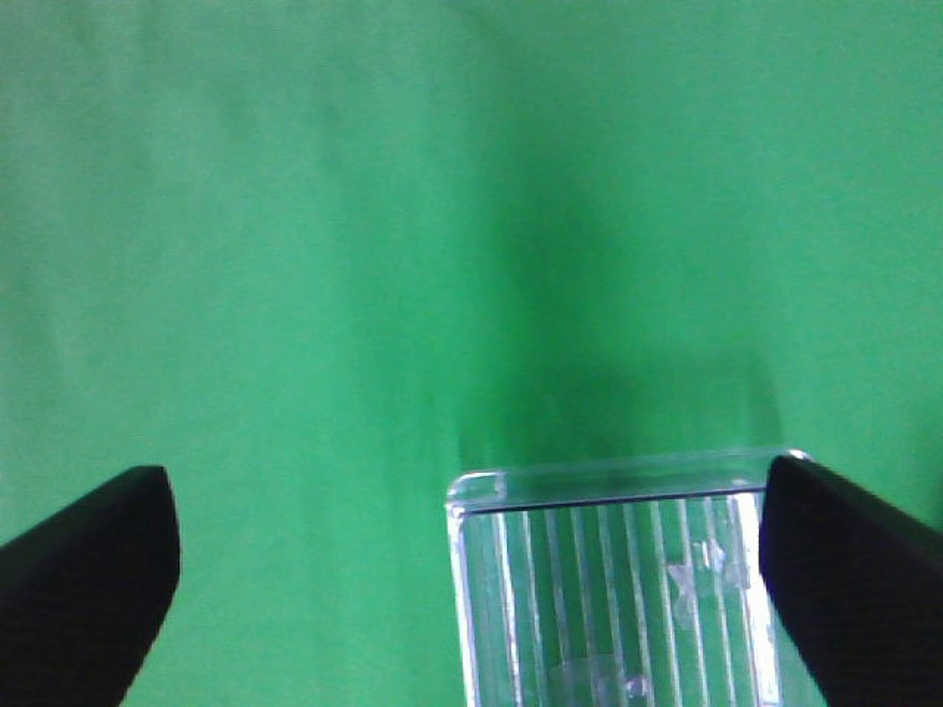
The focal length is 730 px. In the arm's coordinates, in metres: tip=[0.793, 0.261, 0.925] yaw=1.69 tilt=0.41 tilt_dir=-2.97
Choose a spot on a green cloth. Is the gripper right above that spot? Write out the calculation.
Green cloth: pixel (342, 254)
Where the gripper would land: (466, 414)
Error right in the image ≈ -0.056 m
Error up in the image ≈ 0.068 m
Image right, in the arm's axes = (cos(yaw), sin(yaw)) = (cos(1.69), sin(1.69)) = (-0.119, 0.993)
Image up, in the arm's axes = (-sin(yaw), cos(yaw)) = (-0.993, -0.119)
Move = error right × image right + error up × image up = -0.056 × (-0.119, 0.993) + 0.068 × (-0.993, -0.119) = (-0.061, -0.064) m
New position = tip + move = (0.793, 0.261) + (-0.061, -0.064) = (0.732, 0.197) m
Length of the move = √((-0.061)² + (-0.064)²) = 0.088 m
Lined up (within 0.02 m)? 0.088 ≥ 0.02, so no
